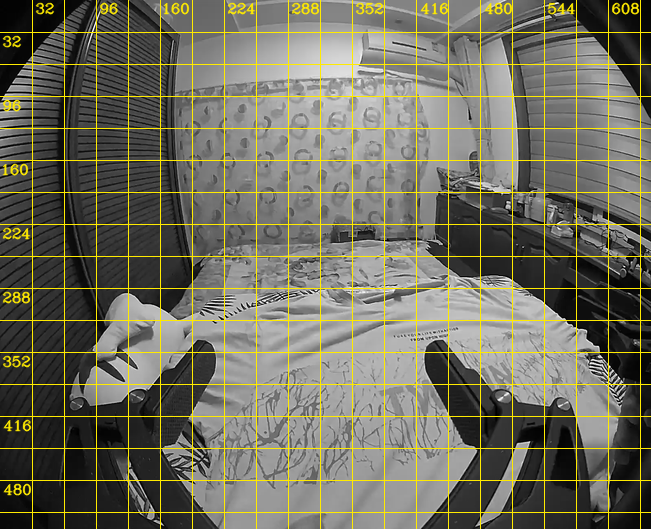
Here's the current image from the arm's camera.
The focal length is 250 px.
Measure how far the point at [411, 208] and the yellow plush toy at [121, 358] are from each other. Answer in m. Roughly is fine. approximately 2.3 metres
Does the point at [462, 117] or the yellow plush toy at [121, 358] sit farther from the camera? the point at [462, 117]
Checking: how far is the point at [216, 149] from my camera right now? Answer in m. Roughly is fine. approximately 1.8 metres
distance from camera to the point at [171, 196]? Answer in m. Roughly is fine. approximately 1.0 metres
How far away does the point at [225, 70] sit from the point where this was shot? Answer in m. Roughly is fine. approximately 1.5 metres
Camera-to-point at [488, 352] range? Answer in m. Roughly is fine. approximately 0.3 metres
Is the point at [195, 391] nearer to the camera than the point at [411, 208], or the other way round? the point at [195, 391]
